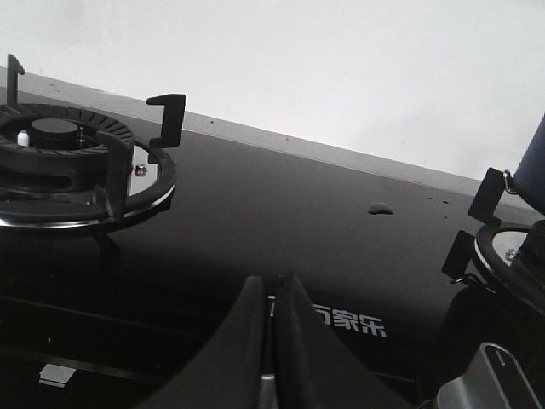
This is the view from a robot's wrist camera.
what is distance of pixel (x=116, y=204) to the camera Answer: 10.4 in.
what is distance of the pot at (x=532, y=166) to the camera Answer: 12.5 in.
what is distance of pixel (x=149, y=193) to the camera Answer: 12.3 in.
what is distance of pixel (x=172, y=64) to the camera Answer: 21.0 in.
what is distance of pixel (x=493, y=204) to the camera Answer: 15.3 in.
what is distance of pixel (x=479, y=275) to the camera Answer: 12.8 in.
